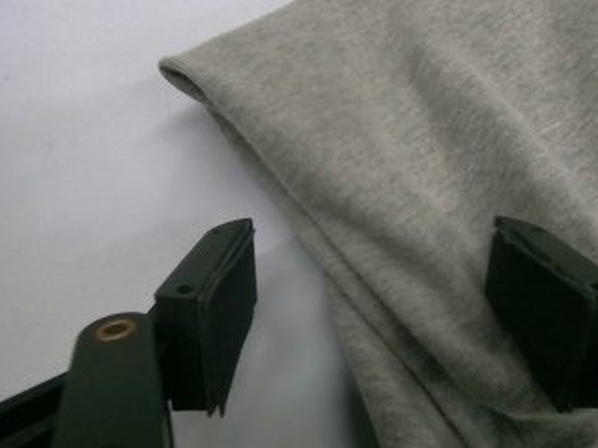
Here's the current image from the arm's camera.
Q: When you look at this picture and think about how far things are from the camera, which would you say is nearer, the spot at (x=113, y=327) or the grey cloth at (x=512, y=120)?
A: The spot at (x=113, y=327)
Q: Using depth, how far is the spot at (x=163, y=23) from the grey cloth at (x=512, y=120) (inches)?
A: 4.9 in
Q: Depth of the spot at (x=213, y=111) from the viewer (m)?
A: 0.132 m
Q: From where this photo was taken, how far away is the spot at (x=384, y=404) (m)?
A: 0.080 m
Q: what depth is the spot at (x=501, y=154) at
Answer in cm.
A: 8.9 cm
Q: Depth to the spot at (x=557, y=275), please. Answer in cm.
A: 6.5 cm
